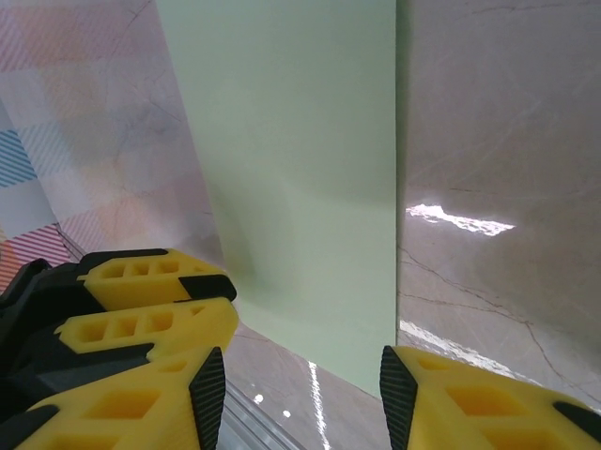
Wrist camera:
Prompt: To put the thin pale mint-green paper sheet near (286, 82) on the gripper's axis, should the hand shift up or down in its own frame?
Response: up

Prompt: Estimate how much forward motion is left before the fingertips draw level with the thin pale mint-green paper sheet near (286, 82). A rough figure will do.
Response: 6 cm

